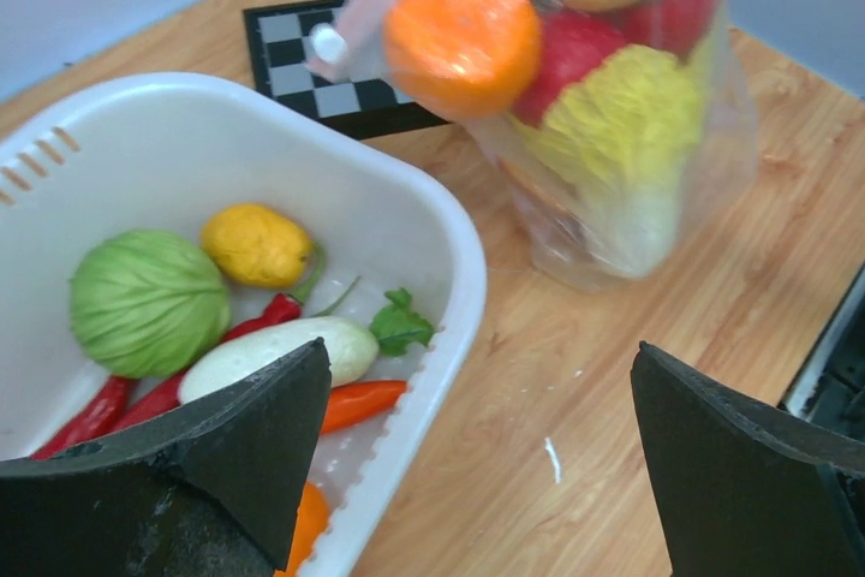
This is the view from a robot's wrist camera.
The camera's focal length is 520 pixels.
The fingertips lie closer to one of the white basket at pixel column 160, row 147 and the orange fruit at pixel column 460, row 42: the orange fruit.
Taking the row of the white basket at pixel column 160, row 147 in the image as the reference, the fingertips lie below it.
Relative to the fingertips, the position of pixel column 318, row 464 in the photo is lower.
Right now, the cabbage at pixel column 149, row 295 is 26.7 centimeters from the gripper tips.
